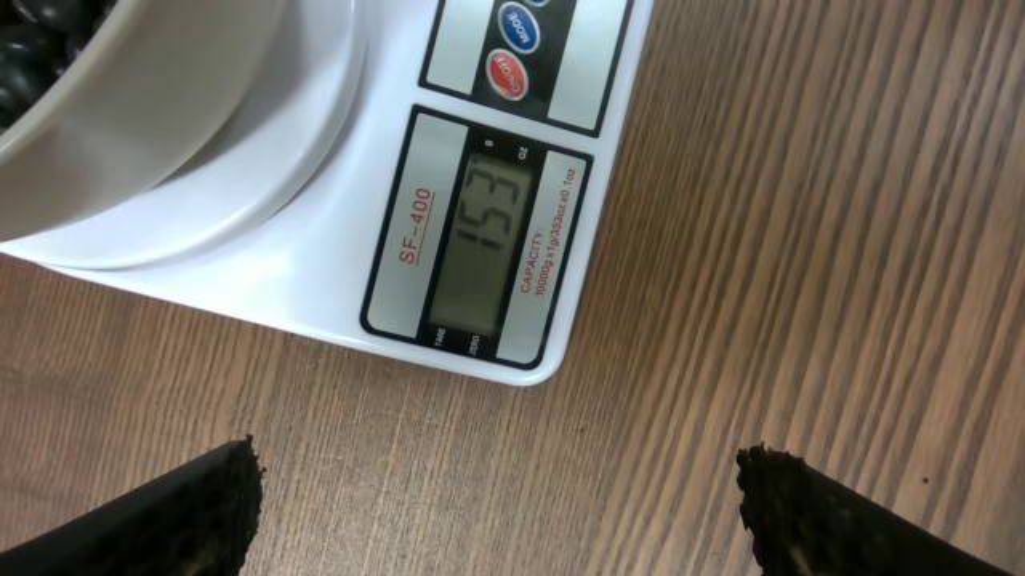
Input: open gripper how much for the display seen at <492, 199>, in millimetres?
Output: Approximately 20 millimetres.
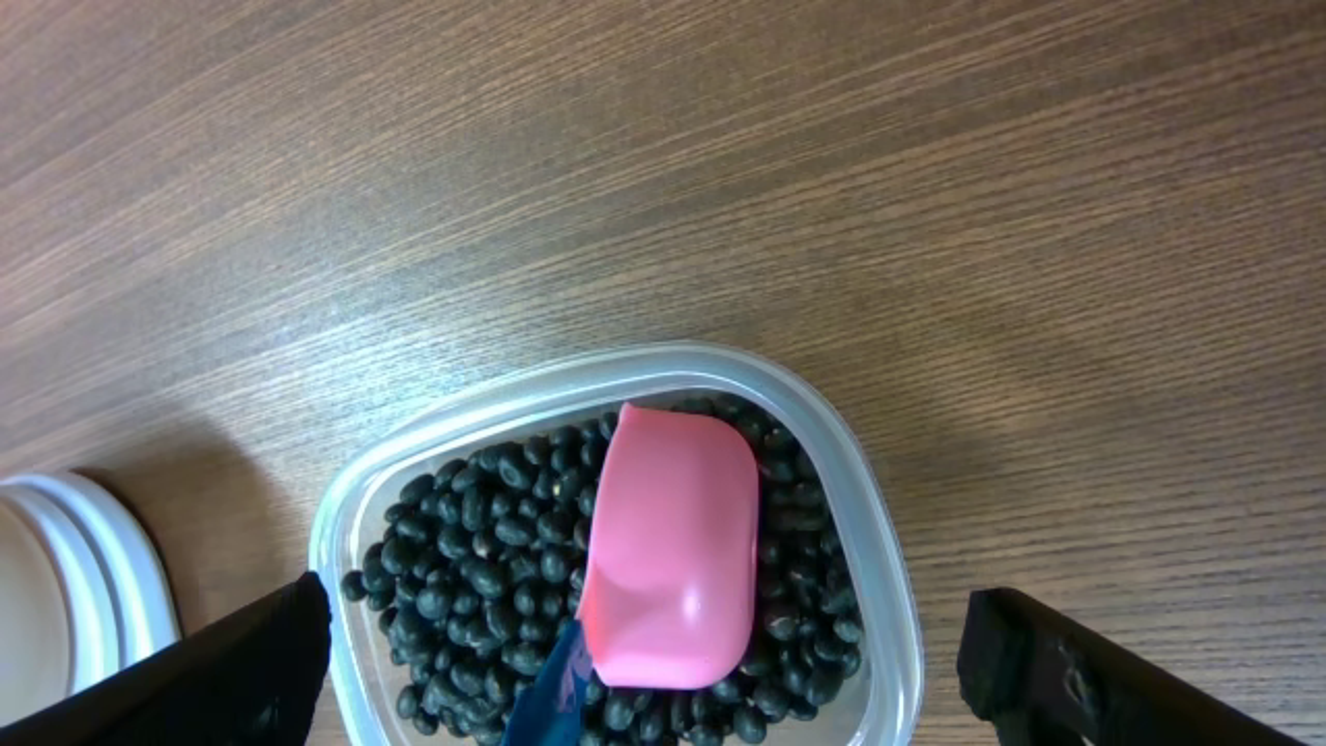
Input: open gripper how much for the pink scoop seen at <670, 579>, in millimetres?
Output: Approximately 41 millimetres.
